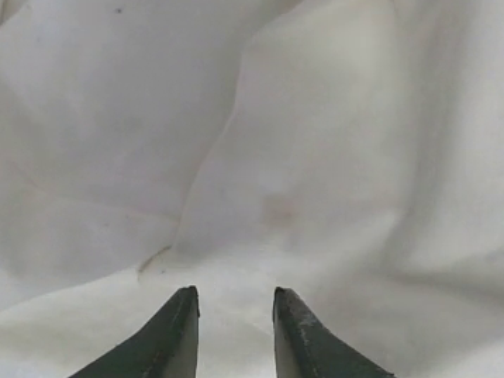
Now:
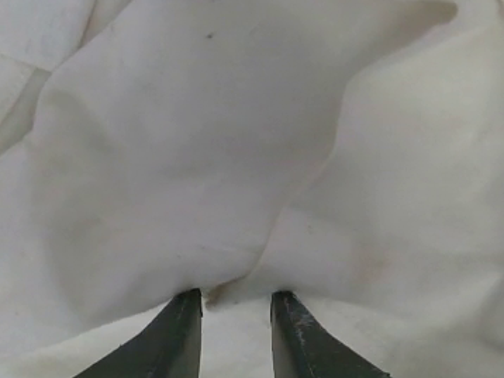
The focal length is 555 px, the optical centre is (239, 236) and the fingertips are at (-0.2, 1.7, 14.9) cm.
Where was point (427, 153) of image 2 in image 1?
[322, 109]
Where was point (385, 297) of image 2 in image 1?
[295, 245]
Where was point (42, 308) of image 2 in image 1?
out of view
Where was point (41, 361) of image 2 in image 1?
out of view
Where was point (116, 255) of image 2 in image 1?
[50, 221]
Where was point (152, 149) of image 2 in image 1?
[75, 120]
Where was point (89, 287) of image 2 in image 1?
[26, 254]
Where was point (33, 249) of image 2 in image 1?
out of view
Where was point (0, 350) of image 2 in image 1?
out of view
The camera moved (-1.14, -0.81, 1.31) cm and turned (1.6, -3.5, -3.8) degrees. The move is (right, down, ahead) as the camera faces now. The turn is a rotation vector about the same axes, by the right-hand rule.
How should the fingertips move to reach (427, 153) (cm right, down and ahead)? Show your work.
In image 1: (322, 109)
Lens distortion: small
With the camera's turn undone = (322, 109) rotated by (-1.6, 3.5, 3.8) degrees = (364, 131)
Shift in x = 364 - 427 = -63 px
Pixels from centre = 364 - 239 = 125 px
Depth = (focal length * move right - pixels from centre * move ahead) / shift = (555 * (-1.14) - 125 * 1.31) / (-63) = (-632.7 - 163.75) / (-63) = -796.45 / (-63) = 12.6 cm
Right of the camera = (x - centre x) * depth / focal length = (427 - 239) * 12.6 / 555 = 4.3 cm
Down from the camera = (y - centre y) * depth / focal length = (153 - 236) * 12.6 / 555 = -1.9 cm
From the fingertips = (right, down, depth) - fingertips = (4.3, -1.9, 12.6) - (-0.2, 1.7, 14.9) = (4.5, -3.6, -2.3) cm
Would the fingertips close on that exact spot? no
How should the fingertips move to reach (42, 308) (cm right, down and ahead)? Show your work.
In image 1: out of view, so can't triangulate
Estimated depth ≈ 13.9 cm
Right of the camera = (x - centre x) * depth / focal length = (42 - 239) * 13.9 / 555 = -4.9 cm
Down from the camera = (y - centre y) * depth / focal length = (308 - 236) * 13.9 / 555 = 1.8 cm
From the fingertips = (right, down, depth) - fingertips = (-4.9, 1.8, 13.9) - (-0.2, 1.7, 14.9) = (-4.7, 0.1, -1.0) cm
Would the fingertips close on that exact spot? maybe
